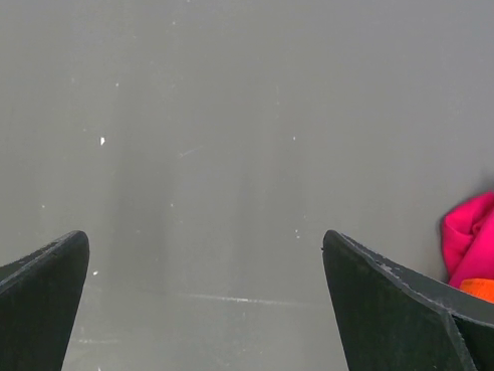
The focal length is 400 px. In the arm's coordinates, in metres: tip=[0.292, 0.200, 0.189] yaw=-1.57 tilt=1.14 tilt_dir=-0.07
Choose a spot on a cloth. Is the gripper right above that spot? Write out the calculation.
Cloth: pixel (488, 231)
Where the gripper would land: (173, 266)
Error right in the picture ≈ 0.272 m
Error up in the picture ≈ 0.032 m
Picture right, in the arm's axes = (cos(yaw), sin(yaw)) = (cos(-1.57), sin(-1.57)) = (0.001, -1.000)
Picture up, in the arm's axes = (-sin(yaw), cos(yaw)) = (1.000, 0.001)
Move = error right × picture right + error up × picture up = 0.272 × (0.001, -1.000) + 0.032 × (1.000, 0.001) = (0.032, -0.272) m
Target = tip + move = (0.292, 0.200) + (0.032, -0.272) = (0.324, -0.072) m
Distance to move = √(0.032² + (-0.272)²) = 0.274 m
Lined up (within 0.02 m)? 0.274 ≥ 0.02, so no
